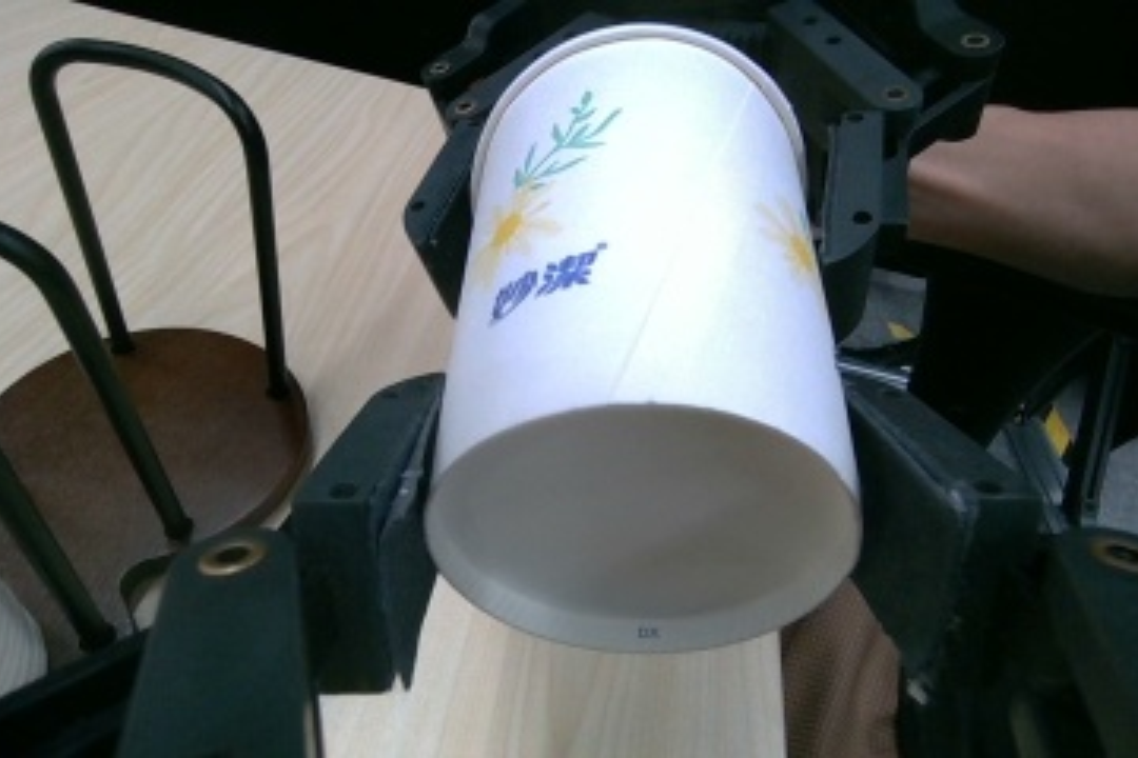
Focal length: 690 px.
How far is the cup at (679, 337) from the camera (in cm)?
7.8
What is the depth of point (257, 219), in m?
0.21
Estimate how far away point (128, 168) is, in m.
0.37
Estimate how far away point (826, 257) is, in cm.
10.8
